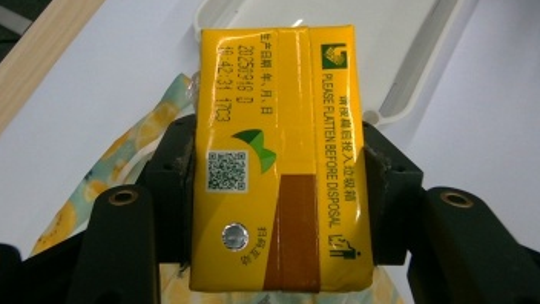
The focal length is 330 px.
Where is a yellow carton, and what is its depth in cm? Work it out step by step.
Pixel: (281, 232)
Endpoints: (197, 158), (362, 158)
Size in the image = 362 − 197 = 165 px
Physical size ≈ 4.1 cm
Depth = focal length × physical size ÷ size in the image = 330 × 4.1 ÷ 165 = 8.2 cm
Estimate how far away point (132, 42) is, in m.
0.36
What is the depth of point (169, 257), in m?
0.08
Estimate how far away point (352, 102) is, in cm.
8.6
